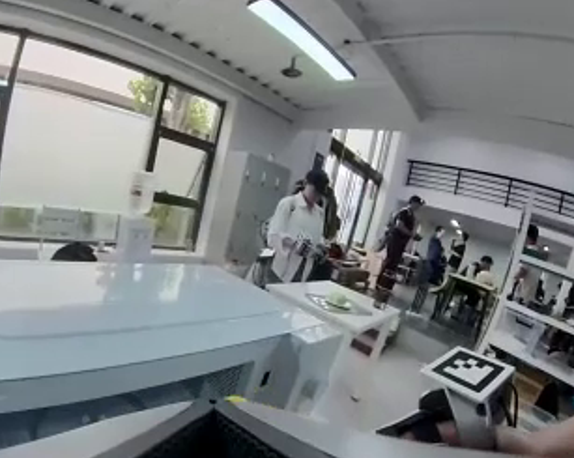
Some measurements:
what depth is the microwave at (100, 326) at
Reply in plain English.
The camera is 0.21 meters from the microwave at (100, 326).
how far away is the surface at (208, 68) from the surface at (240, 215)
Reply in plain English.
Looks like 1.86 meters.
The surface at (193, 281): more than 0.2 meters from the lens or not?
yes
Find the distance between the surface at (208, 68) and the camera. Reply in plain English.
I'd estimate 3.11 meters.
